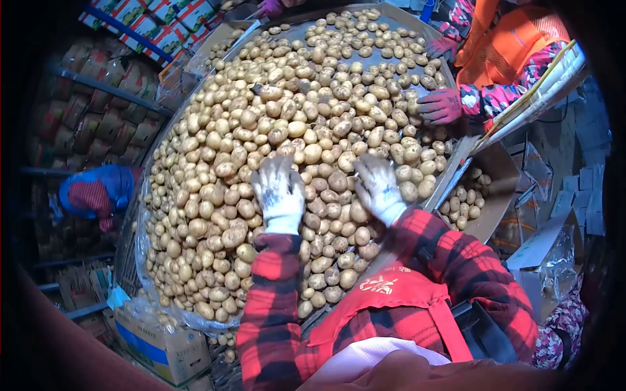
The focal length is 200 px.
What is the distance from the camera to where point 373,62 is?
0.60 metres

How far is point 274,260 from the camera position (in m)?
0.34

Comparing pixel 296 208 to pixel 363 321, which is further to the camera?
pixel 296 208

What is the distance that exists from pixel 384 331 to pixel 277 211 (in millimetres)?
277

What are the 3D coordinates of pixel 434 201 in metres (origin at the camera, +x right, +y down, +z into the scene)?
(0.340, 0.000, 0.491)

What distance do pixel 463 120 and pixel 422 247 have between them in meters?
0.46

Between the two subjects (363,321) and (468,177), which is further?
(468,177)

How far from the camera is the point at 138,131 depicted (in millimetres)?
1321

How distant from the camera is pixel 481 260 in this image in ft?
0.77

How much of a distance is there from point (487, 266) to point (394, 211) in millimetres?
246

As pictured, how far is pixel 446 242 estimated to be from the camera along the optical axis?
329 millimetres

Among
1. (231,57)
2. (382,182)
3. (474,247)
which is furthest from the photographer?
(231,57)

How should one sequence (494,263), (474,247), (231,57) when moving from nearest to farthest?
(494,263) → (474,247) → (231,57)

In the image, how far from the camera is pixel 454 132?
544mm

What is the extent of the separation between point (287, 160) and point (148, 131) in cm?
204.2

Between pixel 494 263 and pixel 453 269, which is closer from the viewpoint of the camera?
pixel 494 263

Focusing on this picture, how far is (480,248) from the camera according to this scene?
273 millimetres

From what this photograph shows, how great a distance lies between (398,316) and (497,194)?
2.458ft

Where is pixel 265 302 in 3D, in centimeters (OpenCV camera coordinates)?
(-8.9, 18.7, 32.6)

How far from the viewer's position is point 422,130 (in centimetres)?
52.1

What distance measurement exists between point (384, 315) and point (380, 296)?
1.14 inches

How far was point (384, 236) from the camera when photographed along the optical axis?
54.4cm

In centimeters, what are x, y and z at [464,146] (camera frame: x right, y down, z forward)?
(47.7, -17.3, 48.2)
